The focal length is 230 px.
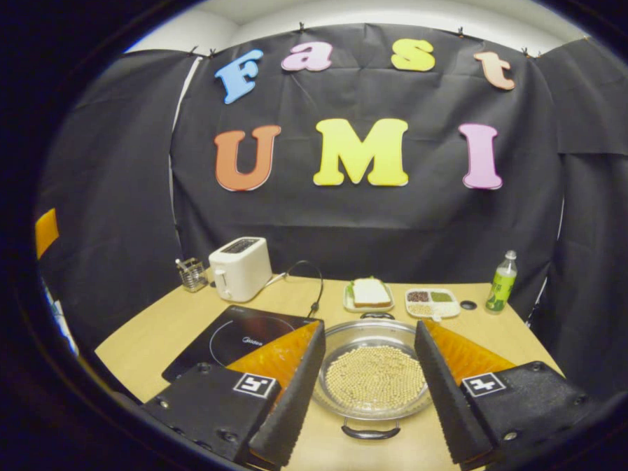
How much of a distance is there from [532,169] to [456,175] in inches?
14.96

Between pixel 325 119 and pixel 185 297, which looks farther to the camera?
pixel 325 119

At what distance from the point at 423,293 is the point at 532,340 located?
390 mm

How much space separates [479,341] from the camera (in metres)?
0.373

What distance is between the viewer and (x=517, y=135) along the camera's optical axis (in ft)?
1.804

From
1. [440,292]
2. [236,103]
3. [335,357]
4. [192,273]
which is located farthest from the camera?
[236,103]

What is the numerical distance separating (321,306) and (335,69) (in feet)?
3.642

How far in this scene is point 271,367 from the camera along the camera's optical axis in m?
0.090

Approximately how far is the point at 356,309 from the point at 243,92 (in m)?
1.095

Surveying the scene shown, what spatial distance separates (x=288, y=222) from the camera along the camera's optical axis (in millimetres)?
922

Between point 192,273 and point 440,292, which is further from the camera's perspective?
point 192,273

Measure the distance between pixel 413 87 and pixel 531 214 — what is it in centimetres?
80.4

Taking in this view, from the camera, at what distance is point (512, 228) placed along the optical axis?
651 mm

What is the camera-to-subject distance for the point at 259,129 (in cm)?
83.8

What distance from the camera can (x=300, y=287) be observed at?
2.481 feet

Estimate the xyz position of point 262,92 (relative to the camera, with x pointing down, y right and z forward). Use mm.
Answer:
(-712, -278, 796)

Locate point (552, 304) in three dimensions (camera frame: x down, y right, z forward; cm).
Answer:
(35.3, 99.5, 49.9)

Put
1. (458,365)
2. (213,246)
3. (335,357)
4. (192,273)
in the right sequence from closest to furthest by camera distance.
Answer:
1. (458,365)
2. (335,357)
3. (192,273)
4. (213,246)

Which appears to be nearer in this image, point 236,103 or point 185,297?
point 185,297

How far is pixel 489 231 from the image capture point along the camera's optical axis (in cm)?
69.6

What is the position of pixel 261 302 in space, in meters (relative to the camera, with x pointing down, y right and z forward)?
(0.234, -0.174, 0.669)

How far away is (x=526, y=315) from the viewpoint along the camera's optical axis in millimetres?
672

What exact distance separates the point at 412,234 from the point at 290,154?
1.999 ft
